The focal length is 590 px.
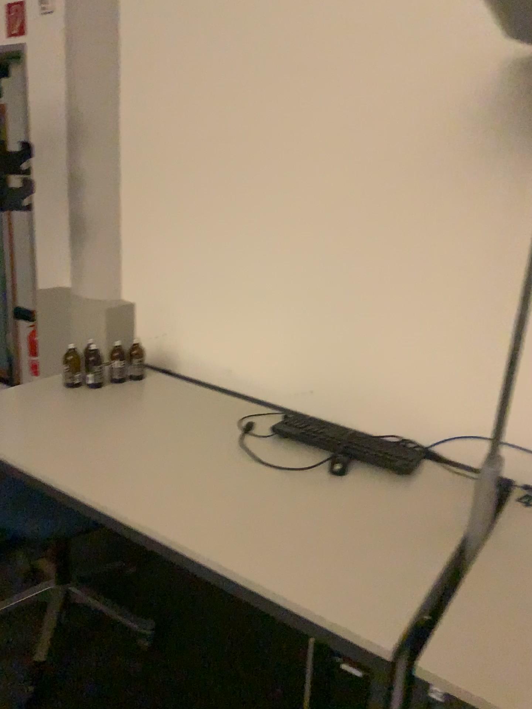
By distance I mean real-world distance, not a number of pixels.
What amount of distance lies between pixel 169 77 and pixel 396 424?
1.51m

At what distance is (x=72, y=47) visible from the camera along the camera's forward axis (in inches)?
95.1

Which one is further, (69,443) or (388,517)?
(69,443)

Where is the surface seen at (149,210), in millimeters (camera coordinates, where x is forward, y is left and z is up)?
(2385, 467, 552)

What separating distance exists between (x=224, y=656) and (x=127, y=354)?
3.67ft

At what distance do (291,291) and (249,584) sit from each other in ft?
3.66

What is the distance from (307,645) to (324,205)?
1316 millimetres

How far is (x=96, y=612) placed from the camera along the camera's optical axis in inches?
80.7

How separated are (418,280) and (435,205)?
0.23 m

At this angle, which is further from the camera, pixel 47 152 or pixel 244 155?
pixel 47 152

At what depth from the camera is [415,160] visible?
1749 millimetres

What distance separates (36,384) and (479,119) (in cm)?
177

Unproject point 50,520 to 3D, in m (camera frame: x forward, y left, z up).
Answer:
(1.75, 0.64, -0.52)

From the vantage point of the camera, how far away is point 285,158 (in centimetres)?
199

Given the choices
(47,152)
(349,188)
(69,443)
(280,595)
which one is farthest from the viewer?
(47,152)

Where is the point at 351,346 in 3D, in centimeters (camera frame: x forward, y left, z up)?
(200, -29, 0)

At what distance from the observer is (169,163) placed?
2.28 meters

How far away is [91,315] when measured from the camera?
2514 millimetres

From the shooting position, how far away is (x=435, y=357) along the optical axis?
1841 mm

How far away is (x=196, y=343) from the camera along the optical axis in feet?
7.84

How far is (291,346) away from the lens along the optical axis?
2133mm

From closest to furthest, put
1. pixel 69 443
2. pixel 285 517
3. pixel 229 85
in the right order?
1. pixel 285 517
2. pixel 69 443
3. pixel 229 85
